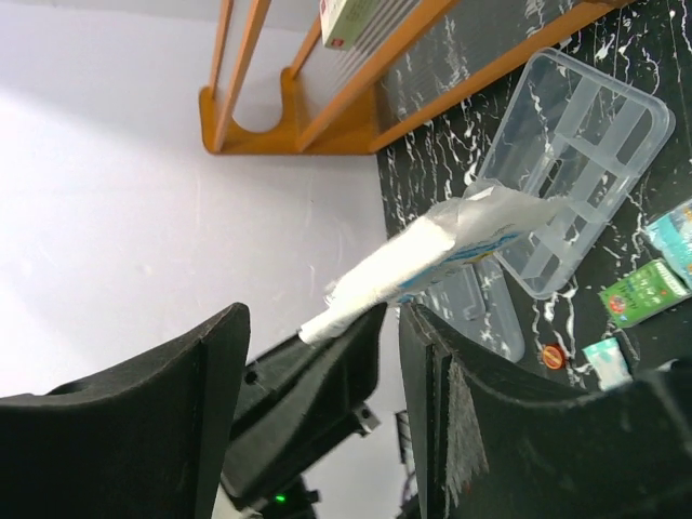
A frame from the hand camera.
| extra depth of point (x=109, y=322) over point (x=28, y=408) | 599mm |
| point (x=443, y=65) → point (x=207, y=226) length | 437mm |
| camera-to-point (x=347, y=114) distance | 752mm |
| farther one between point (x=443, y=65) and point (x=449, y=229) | Point (x=443, y=65) |
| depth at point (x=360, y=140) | 760mm |
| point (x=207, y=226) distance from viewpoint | 701mm |
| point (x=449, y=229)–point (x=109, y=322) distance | 642mm |
